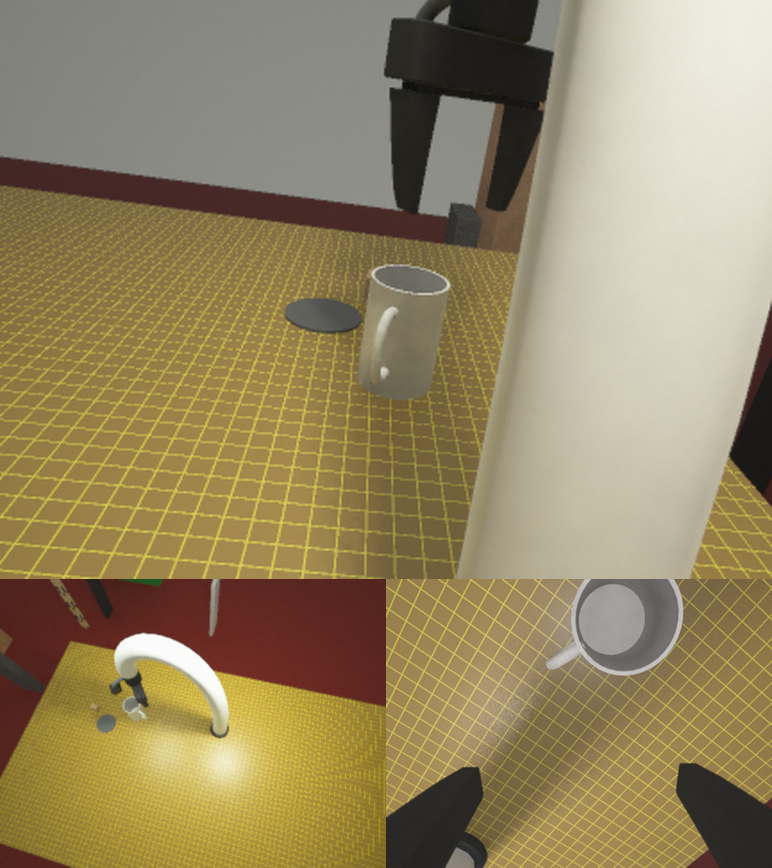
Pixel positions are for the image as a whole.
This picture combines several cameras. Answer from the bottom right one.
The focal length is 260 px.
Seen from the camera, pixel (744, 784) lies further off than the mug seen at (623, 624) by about 2.9 in.
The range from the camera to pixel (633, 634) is 11.4 in.
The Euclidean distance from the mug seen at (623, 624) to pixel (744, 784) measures 10.7 in.
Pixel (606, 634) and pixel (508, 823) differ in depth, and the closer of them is pixel (606, 634).
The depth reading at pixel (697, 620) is 11.3 in.
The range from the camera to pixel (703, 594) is 10.9 in.
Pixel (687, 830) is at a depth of 15.4 in.
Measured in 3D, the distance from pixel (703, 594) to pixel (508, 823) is 15.3 in.
